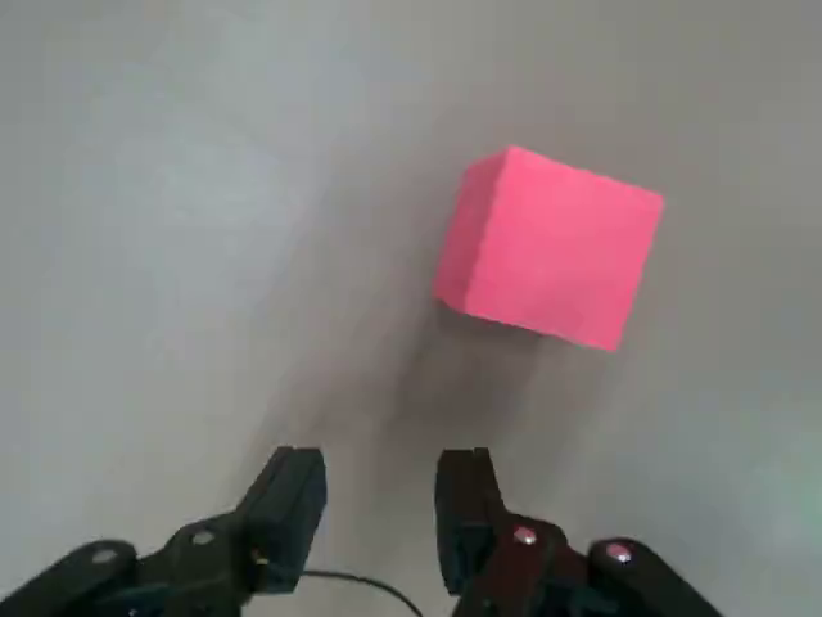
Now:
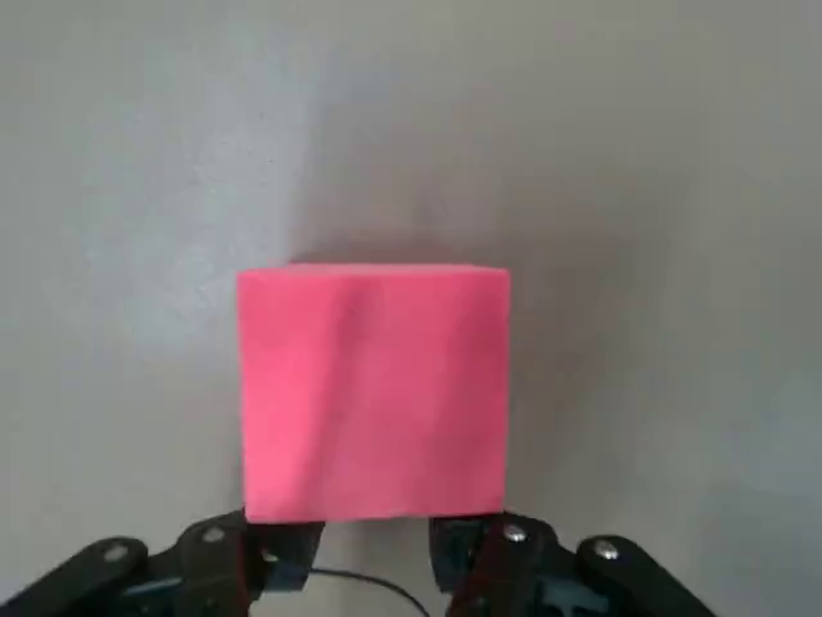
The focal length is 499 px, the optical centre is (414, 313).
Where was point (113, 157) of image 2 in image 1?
[376, 47]
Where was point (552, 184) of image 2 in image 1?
[661, 168]
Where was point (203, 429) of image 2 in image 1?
[371, 268]
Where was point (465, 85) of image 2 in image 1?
[627, 80]
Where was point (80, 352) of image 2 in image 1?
[302, 182]
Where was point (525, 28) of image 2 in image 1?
[677, 55]
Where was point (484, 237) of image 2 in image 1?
hidden
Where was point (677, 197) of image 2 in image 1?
[736, 204]
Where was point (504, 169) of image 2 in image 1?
[633, 147]
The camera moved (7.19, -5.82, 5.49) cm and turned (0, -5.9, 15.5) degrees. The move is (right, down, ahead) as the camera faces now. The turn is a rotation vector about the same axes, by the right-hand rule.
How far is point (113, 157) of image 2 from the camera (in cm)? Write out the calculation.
Match in image 1: (376, 47)
Lens distortion: small
Without the rotation = (376, 47) rotated by (0, 5.9, -15.5) degrees = (358, 62)
Disparity in x = 358 - 113 = 245 px
Pixels from centre = 358 - 414 = -56 px
Depth = (focal length * move right - pixels from centre * move ahead) / disparity = (499 * 7.19 - (-56) * 5.49) / 245 = (3587.81 - (-307.44)) / 245 = 3895.25 / 245 = 15.9 cm
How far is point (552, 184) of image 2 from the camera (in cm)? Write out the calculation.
Match in image 1: (661, 168)
Lens distortion: small
Without the rotation = (661, 168) rotated by (0, 5.9, -15.5) degrees = (676, 89)
Disparity in x = 676 - 552 = 124 px
Pixels from centre = 676 - 414 = 262 px
Depth = (focal length * move right - pixels from centre * move ahead) / disparity = (499 * 7.19 - 262 * 5.49) / 124 = (3587.81 - 1438.38) / 124 = 2149.43 / 124 = 17.3 cm
